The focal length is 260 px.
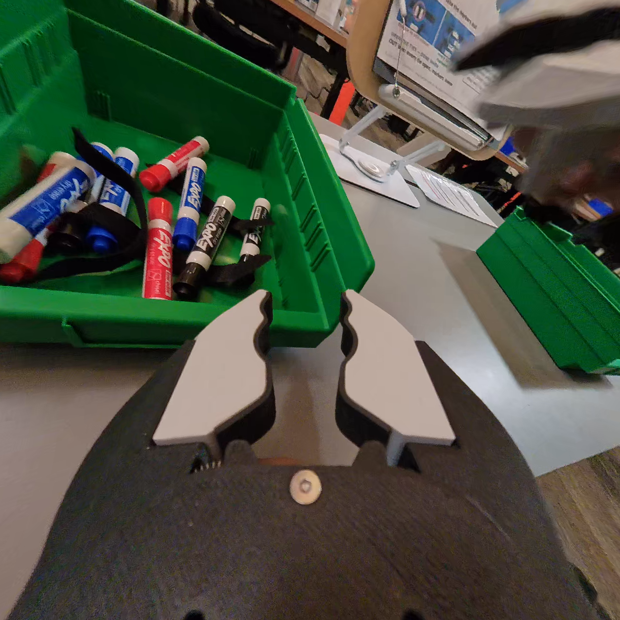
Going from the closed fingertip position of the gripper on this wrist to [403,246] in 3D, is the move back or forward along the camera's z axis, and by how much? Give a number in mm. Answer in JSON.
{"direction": "forward", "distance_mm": 276}

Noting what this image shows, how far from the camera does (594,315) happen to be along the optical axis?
37.0cm

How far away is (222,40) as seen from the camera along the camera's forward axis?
1.54 m

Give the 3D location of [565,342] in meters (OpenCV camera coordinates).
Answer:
(0.392, 0.050, 0.399)

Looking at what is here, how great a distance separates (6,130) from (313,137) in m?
0.21

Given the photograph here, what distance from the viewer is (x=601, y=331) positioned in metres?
0.36

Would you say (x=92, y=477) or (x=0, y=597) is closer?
(x=92, y=477)

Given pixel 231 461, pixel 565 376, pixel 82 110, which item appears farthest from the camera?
pixel 565 376

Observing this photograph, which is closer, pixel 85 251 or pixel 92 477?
pixel 92 477

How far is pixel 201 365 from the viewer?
0.268ft

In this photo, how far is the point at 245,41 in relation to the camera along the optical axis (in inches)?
60.33

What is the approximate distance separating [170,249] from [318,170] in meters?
0.14

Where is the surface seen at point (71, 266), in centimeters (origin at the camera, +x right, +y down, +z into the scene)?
(-14.8, -2.7, 16.1)

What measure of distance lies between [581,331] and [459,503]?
49.9 cm

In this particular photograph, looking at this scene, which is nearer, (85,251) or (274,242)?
(85,251)

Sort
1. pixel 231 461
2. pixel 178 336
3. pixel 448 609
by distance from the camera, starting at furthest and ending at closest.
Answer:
1. pixel 178 336
2. pixel 231 461
3. pixel 448 609

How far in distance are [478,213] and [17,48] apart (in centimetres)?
88.3

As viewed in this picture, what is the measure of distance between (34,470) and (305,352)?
0.540ft

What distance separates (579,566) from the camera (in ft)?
3.46

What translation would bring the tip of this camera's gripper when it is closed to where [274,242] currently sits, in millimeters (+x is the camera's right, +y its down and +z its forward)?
(-36, -62, 129)

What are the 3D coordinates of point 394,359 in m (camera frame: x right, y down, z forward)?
(0.028, 0.016, 0.085)

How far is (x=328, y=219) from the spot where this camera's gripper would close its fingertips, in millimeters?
78

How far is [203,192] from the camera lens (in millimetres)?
279

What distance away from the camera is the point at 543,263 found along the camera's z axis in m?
0.43

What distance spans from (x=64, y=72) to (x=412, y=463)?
365 millimetres

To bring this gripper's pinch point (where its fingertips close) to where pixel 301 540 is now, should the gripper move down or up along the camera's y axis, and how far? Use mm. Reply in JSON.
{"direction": "down", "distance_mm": 47}

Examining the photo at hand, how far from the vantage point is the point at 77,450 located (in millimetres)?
130
